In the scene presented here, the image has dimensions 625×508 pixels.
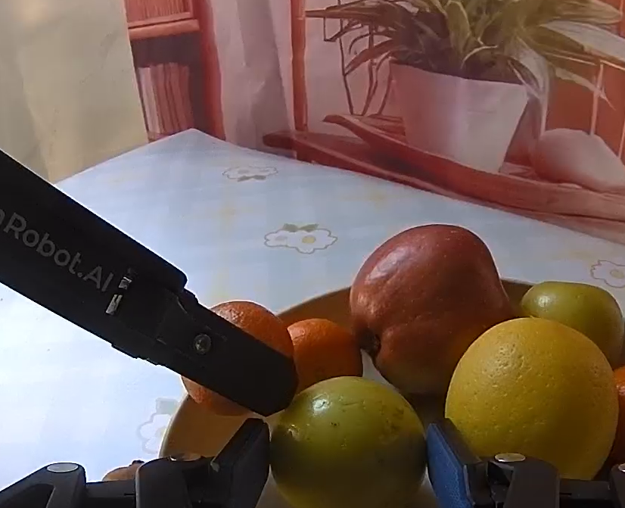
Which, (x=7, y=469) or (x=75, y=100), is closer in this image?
(x=7, y=469)

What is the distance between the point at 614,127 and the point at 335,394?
1.230 ft

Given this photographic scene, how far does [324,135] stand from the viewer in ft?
2.03

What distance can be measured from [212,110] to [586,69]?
46.3 cm

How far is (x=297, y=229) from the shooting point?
373 mm

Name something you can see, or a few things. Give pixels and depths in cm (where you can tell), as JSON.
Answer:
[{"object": "green-yellow fruit", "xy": [349, 449], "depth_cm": 12.4}, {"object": "held tangerine", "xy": [247, 328]}]

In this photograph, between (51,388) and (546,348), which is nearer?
(546,348)

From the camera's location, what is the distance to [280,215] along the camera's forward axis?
395mm

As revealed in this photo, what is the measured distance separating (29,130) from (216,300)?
33.55 inches

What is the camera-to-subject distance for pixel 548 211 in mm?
460

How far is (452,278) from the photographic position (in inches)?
7.81

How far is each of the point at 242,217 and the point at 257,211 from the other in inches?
0.54

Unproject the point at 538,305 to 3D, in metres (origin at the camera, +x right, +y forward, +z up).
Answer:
(0.084, 0.199, -0.019)

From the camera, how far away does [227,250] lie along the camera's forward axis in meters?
0.36

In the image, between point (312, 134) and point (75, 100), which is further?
point (75, 100)

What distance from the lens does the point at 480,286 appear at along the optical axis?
197 millimetres

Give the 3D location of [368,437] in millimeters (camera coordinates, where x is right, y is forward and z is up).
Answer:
(13, 126, -42)

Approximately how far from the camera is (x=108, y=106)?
98.6cm
